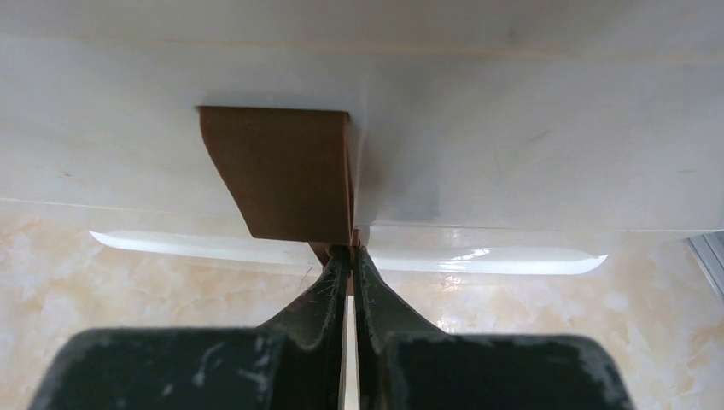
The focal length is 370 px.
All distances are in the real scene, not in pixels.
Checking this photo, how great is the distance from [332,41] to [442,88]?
2.6 centimetres

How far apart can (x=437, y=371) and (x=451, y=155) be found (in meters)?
0.080

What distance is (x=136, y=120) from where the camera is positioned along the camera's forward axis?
0.097 meters

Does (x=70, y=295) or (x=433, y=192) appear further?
(x=70, y=295)

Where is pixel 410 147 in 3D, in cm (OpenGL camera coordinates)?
(1.3, 1.7, -10.2)

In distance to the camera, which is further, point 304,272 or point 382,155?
point 304,272

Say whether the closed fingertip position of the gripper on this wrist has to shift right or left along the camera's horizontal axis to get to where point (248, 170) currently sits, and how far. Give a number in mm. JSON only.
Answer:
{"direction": "left", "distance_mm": 27}

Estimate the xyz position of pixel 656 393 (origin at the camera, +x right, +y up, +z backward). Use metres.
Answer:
(0.188, -0.119, -0.233)

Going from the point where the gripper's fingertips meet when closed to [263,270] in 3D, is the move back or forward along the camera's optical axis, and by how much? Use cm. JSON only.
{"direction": "forward", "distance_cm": 10.6}

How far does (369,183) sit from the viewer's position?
122 mm

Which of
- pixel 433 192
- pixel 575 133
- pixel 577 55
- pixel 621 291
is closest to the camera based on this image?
pixel 577 55

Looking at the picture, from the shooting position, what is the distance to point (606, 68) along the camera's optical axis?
0.074m

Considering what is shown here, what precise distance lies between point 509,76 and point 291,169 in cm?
5.7

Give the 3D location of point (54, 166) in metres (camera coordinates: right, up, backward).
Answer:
(-0.104, 0.014, -0.123)

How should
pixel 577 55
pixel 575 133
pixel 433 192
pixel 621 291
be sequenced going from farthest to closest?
pixel 621 291, pixel 433 192, pixel 575 133, pixel 577 55

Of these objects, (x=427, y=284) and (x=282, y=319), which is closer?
(x=282, y=319)

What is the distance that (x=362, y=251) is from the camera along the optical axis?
0.459ft

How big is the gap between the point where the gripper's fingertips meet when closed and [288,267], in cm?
11.9

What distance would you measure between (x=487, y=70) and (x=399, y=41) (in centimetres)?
2.0

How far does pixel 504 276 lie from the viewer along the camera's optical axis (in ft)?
0.828

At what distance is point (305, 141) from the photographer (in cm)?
9.2

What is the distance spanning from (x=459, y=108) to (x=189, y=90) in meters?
0.063

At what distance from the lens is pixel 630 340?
242 millimetres

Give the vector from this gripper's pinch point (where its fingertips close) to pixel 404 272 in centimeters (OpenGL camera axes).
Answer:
(3.3, -2.4, -10.3)

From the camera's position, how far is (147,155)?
0.114 metres

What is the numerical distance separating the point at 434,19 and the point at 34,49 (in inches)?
3.25

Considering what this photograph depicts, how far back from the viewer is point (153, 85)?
0.085 m
